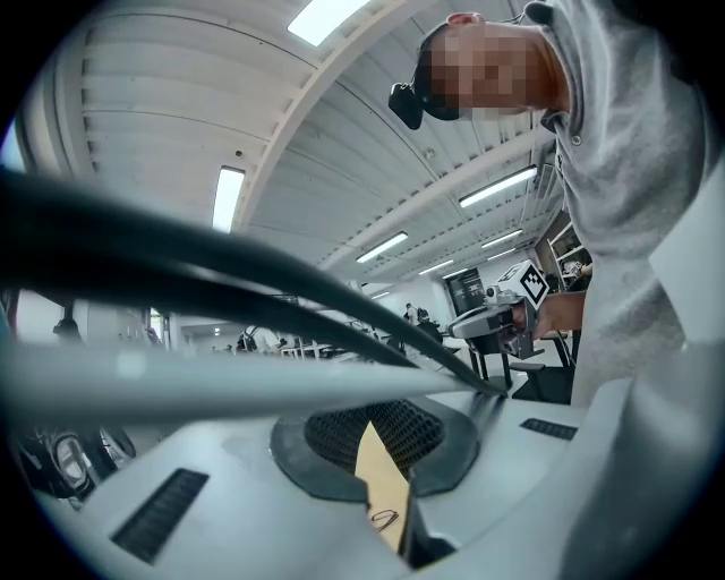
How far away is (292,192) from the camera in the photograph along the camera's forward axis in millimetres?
1735

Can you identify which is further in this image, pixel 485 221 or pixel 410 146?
pixel 485 221

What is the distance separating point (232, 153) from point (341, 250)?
2494 mm

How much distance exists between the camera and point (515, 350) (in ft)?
0.71

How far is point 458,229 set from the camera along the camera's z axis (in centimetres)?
360.2

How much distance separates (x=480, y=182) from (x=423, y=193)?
3.333ft

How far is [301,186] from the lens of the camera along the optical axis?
169.3 cm

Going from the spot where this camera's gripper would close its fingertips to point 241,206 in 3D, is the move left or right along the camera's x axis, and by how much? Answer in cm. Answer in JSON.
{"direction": "left", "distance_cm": 145.3}

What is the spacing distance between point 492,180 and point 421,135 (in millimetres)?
1608

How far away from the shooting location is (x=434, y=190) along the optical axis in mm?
2078

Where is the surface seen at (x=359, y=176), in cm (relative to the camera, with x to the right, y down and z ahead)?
(-5.5, -129.8, 175.6)

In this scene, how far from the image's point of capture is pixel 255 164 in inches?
48.56

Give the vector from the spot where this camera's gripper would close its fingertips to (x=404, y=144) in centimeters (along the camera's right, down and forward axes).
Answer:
(40.7, -153.4, 130.8)

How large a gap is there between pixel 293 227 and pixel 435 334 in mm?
3068

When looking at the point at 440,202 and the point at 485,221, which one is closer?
the point at 440,202

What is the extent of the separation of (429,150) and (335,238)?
2.03 metres

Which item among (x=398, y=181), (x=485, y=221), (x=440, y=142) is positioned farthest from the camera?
(x=485, y=221)

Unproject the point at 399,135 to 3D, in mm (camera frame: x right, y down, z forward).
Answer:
(338, -1489, 1308)

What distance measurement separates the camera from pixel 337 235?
2.90 meters

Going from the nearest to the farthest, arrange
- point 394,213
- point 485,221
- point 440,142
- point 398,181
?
point 440,142 → point 398,181 → point 394,213 → point 485,221

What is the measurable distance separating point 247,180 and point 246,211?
0.33 m

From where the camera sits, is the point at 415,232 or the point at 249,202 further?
the point at 415,232

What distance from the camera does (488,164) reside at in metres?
1.56

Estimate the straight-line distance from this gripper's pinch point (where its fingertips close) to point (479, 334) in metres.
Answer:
0.20

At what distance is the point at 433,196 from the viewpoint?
211.0cm

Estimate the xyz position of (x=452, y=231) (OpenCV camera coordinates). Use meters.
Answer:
(2.087, -1.355, 3.676)

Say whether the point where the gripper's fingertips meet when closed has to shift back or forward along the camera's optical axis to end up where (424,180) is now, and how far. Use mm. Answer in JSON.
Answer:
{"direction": "forward", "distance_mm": 1886}
